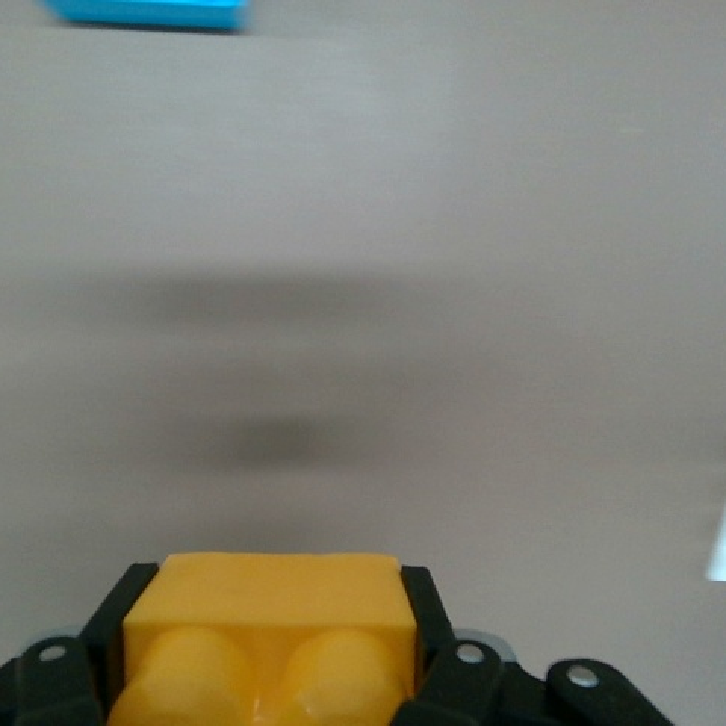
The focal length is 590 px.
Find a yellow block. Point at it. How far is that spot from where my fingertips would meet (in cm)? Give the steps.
Where the fingertips would meet: pixel (279, 591), depth ≈ 16.4 cm
Yellow block: pixel (236, 639), depth ≈ 12.0 cm
Ahead = object depth - fingertip depth = 12.0 - 16.4 = -4.4 cm
Right of the fingertips ≈ -0.6 cm
Down from the fingertips ≈ -0.7 cm
Distance = sqrt(ahead^2 + right^2 + down^2) = sqrt((-4.4)^2 + (-0.6)^2 + (-0.7)^2) = 4.5 cm
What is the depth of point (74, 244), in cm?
33.3
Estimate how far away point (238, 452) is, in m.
0.378
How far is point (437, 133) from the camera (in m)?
0.329
